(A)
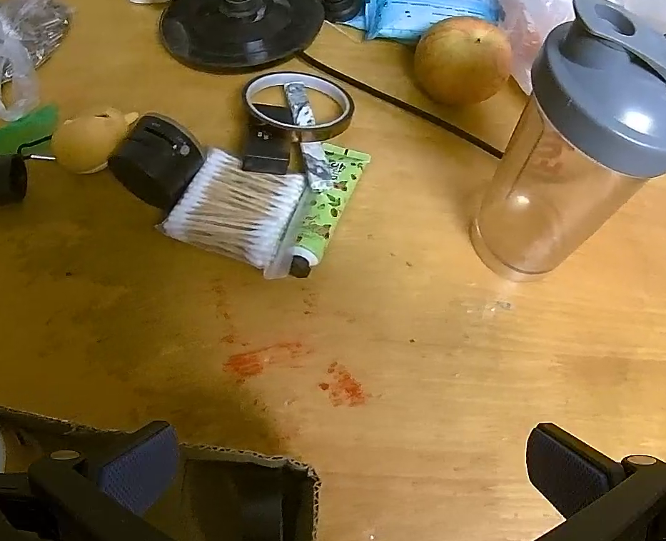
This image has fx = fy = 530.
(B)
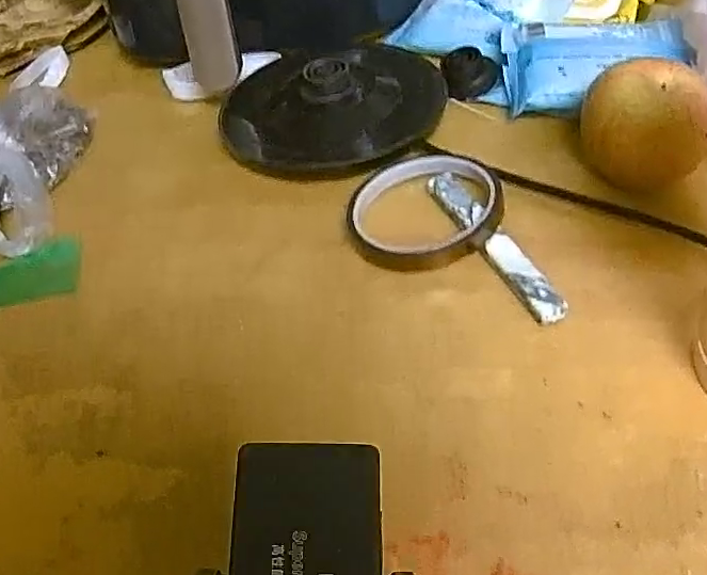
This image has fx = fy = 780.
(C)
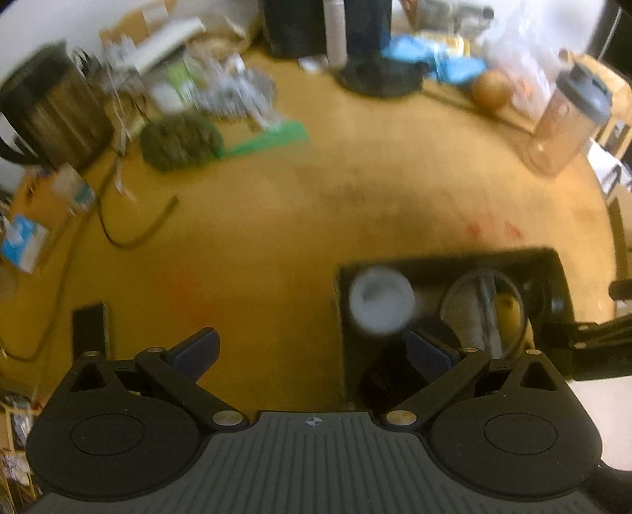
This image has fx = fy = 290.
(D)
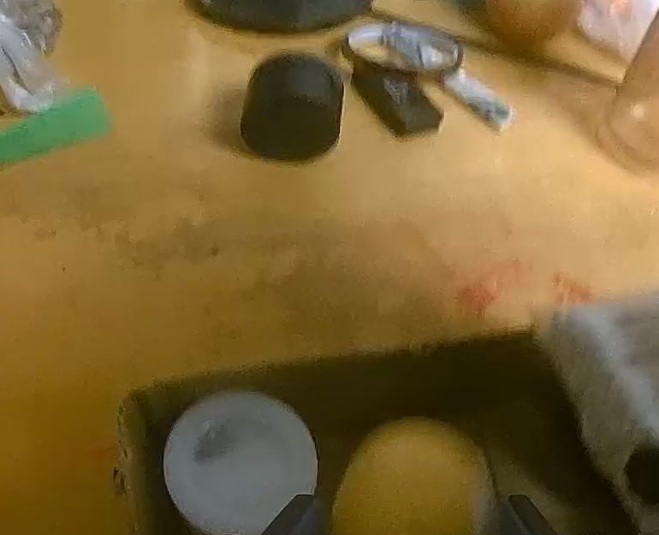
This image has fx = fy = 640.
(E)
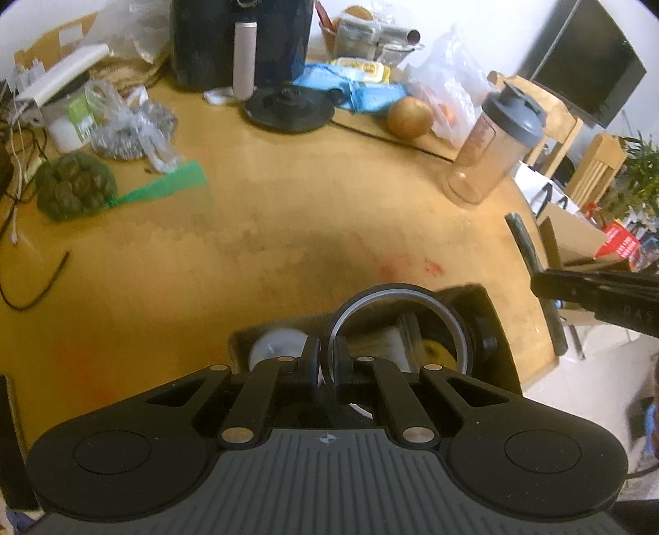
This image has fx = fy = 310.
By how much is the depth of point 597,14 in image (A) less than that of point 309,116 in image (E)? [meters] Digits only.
0.197
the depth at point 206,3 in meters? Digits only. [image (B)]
0.493
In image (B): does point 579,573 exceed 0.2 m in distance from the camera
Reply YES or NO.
YES.
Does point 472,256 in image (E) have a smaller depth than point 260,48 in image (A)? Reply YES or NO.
YES.
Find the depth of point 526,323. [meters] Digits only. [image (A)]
0.354
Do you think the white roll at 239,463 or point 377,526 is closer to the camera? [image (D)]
point 377,526
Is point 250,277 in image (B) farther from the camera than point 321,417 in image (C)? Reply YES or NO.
YES.
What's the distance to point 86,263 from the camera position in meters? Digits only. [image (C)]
0.291
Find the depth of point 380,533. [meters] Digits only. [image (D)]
0.120
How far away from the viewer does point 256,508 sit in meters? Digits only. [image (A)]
0.274
